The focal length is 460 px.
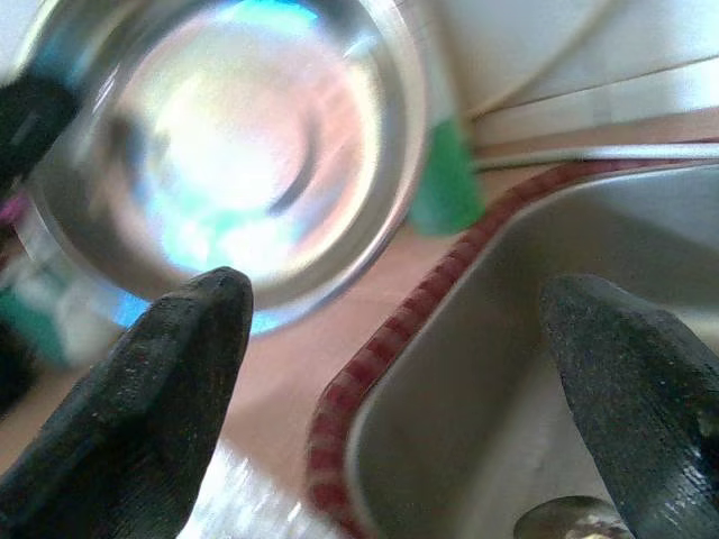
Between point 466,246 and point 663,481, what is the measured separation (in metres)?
0.267

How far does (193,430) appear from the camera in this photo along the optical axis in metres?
0.069

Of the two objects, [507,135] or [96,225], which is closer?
[96,225]

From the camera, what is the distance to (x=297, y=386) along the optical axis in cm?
25.6

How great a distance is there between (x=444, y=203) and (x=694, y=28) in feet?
0.719

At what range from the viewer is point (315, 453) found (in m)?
0.210

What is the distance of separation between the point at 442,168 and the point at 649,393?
270mm

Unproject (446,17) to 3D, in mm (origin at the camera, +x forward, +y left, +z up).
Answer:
(423, -83, 231)

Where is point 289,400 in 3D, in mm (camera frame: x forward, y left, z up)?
(248, 38, -75)

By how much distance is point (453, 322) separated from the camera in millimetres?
296

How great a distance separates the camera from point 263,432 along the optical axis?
0.762ft

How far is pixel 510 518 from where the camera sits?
0.972ft

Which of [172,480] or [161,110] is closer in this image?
[172,480]

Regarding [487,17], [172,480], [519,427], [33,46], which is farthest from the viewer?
[487,17]

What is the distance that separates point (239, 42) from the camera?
18.7 centimetres

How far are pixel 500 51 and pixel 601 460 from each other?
414 millimetres

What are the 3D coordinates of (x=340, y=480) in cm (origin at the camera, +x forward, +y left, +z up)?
(20.6, 0.8, -9.9)

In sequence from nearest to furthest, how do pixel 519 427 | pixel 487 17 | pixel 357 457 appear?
pixel 357 457
pixel 519 427
pixel 487 17

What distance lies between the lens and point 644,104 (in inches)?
14.53

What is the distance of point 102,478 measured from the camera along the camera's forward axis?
53 mm

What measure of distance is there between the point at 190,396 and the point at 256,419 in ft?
0.627

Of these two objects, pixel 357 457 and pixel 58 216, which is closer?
pixel 58 216

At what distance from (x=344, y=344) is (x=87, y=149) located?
168mm
